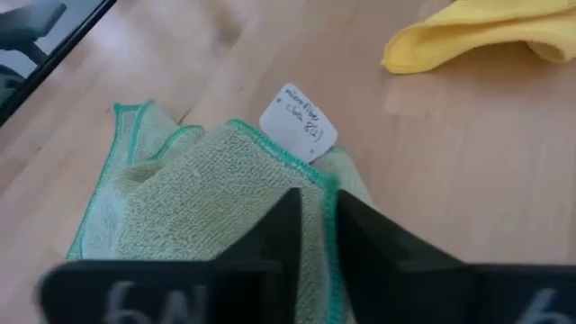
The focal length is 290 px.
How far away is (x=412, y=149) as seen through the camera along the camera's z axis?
160mm

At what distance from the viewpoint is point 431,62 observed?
181mm

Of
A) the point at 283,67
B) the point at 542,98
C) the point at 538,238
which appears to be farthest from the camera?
the point at 283,67

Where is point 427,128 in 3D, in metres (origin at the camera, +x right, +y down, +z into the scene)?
(0.078, -0.019, 0.164)

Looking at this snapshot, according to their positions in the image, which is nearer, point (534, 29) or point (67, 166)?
point (534, 29)

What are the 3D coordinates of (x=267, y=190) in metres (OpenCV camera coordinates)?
(-0.008, 0.012, 0.123)

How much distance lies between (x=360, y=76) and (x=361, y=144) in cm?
5.4

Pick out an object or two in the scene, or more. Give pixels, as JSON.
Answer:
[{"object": "white paper tag", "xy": [299, 121]}]

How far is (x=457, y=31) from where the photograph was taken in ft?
0.576

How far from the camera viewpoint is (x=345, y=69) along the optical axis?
205 mm

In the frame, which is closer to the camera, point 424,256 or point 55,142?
point 424,256

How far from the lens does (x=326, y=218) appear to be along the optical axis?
0.112m

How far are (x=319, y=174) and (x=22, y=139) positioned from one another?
13.42 inches

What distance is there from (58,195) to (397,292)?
0.905 feet

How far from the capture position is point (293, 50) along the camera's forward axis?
0.233 meters

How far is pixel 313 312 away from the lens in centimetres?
10.3

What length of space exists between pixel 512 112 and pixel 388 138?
0.064 meters

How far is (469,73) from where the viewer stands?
17.3cm
